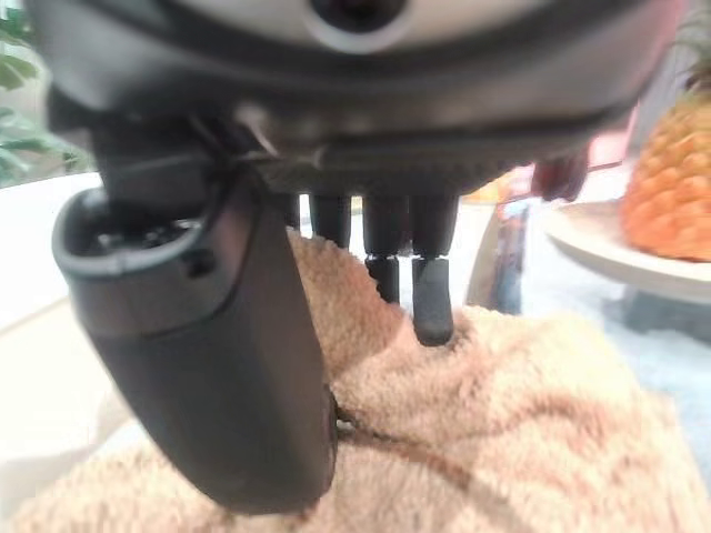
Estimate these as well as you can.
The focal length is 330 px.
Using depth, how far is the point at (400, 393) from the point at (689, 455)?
8.5cm
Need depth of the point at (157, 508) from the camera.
8.7cm
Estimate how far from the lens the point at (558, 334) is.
11.0cm
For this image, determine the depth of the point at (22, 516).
8.4cm
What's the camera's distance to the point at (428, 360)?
9.5cm
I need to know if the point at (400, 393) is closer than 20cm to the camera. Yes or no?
yes
